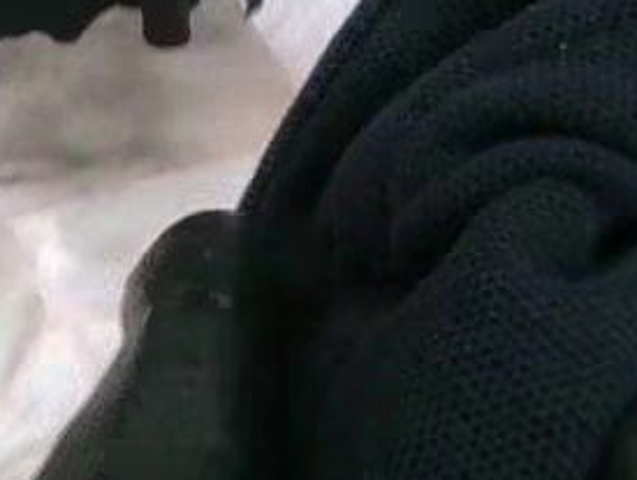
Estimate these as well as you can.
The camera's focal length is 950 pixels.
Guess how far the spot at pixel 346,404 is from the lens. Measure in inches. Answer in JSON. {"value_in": 2.6}
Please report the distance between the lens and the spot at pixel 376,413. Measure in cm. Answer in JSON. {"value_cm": 6.5}
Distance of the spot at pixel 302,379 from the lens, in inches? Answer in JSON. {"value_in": 2.8}
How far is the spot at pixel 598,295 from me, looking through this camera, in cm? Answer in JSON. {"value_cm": 6.4}
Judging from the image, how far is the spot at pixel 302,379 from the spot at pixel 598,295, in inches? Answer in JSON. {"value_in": 0.9}
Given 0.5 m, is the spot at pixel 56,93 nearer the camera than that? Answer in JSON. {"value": false}
